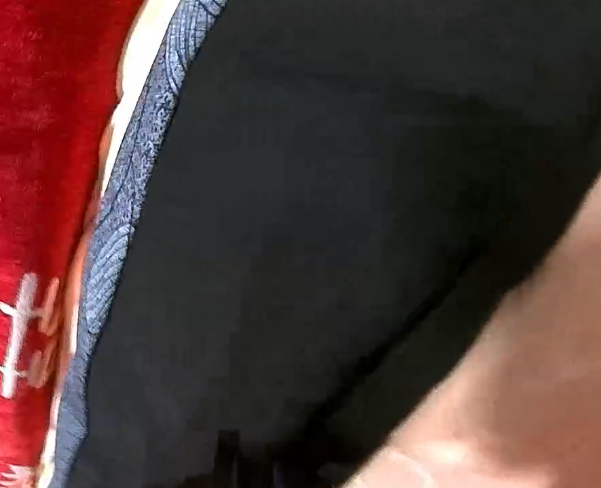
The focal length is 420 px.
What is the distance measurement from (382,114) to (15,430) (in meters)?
0.377

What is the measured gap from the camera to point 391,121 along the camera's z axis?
0.114 m

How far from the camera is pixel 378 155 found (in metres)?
0.116

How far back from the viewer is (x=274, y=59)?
0.133 metres

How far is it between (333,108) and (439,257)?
52mm

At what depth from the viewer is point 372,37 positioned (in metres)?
0.114

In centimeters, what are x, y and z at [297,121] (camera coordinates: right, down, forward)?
(0.0, -3.8, 12.9)

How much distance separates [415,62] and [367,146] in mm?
29

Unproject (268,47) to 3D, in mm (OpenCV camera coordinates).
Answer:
(-9, -68, 134)

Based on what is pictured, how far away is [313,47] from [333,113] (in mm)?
25

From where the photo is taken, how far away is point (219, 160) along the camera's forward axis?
0.147 m

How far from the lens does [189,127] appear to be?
155 millimetres

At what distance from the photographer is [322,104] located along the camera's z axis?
0.124m

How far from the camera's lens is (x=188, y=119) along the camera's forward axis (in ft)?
0.509

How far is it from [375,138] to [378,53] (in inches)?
1.04

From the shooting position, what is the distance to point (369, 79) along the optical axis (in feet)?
0.381

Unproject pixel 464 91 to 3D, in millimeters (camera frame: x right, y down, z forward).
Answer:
(44, -43, 103)
